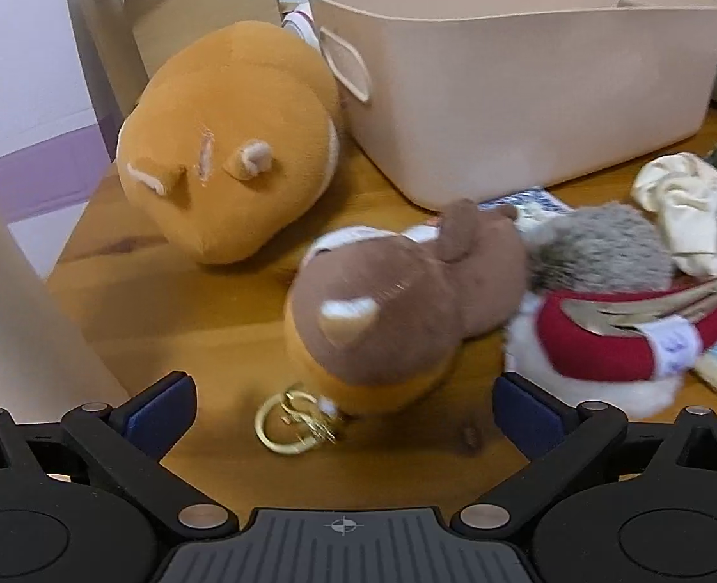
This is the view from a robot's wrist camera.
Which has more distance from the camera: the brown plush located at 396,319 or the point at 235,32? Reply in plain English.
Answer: Of the point at 235,32 and the brown plush located at 396,319, the camera is farther from the point at 235,32.
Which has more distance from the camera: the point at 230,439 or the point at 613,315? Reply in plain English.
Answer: Of the point at 613,315 and the point at 230,439, the camera is farther from the point at 230,439.
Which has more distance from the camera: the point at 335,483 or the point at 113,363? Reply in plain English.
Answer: Of the point at 113,363 and the point at 335,483, the camera is farther from the point at 113,363.
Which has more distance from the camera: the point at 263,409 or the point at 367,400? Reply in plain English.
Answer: Of the point at 367,400 and the point at 263,409, the camera is farther from the point at 263,409.
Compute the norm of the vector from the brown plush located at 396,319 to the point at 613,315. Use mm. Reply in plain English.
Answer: The straight-line distance between the brown plush located at 396,319 and the point at 613,315 is 81 mm.
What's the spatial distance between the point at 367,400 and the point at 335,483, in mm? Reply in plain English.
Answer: In the real scene, the point at 367,400 and the point at 335,483 are separated by 41 mm, point to point.
